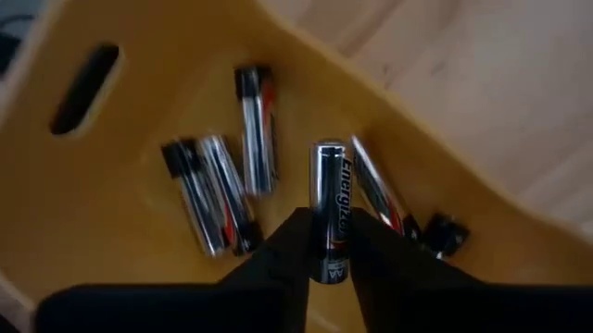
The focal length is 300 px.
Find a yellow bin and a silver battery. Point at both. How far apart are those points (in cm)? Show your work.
Yellow bin: at (95, 226), depth ≈ 10.1 cm
Silver battery: at (252, 77), depth ≈ 10.9 cm
Gap across the image ≈ 7.5 cm
Depth gap = 10.9 - 10.1 = 0.8 cm
Distance = √(gap across the image² + depth gap²) = √(7.5² + 0.8²) = 7.5 cm
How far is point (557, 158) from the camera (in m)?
0.114
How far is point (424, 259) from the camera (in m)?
0.067
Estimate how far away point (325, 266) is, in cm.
9.1
